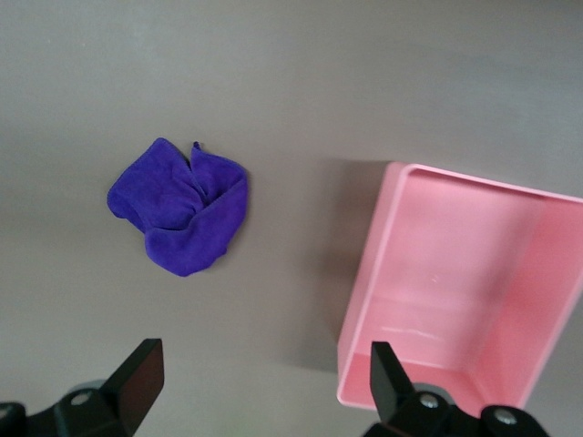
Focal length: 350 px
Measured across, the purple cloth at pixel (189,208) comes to 16.2 centimetres.
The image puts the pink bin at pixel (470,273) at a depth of 51.1 centimetres.
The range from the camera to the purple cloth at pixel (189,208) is 46.0 centimetres.
